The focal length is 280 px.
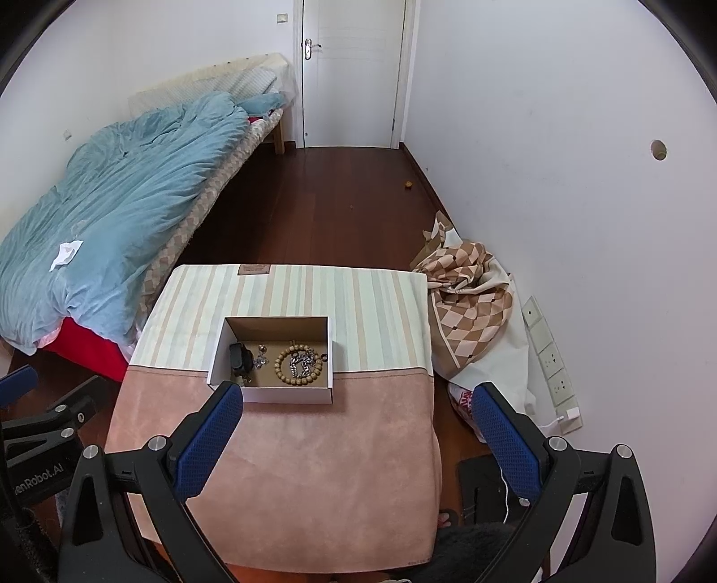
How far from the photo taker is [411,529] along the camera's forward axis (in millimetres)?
288

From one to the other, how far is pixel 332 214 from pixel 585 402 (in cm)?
144.7

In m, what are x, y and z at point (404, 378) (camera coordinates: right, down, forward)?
(0.079, 0.121, 0.441)

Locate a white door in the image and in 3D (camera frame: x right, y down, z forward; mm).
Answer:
(354, 72), at (-13, -1864, 1636)

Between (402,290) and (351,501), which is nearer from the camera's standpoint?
(351,501)

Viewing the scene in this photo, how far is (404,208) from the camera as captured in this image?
1.579 meters

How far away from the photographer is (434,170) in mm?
1558

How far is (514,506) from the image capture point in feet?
1.930

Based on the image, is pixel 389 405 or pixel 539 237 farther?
pixel 539 237

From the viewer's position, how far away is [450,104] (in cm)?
115.6

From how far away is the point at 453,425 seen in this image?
2.607 feet

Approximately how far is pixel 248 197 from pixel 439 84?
4.625 ft

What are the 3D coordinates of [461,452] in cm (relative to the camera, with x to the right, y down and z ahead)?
(33.0, 46.3, 73.5)

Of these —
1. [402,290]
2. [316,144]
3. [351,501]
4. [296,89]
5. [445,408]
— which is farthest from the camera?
[316,144]

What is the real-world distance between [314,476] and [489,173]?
1160 mm

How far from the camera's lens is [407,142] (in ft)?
6.810

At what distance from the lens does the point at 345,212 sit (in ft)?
4.963

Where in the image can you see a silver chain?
(303, 363)

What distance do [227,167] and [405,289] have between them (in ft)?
3.108
